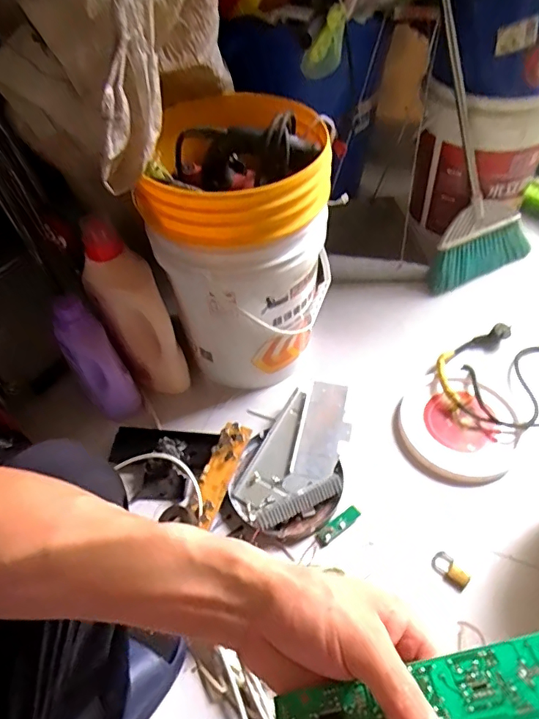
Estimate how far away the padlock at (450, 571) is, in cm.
77.8
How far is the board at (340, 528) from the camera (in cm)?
82.6
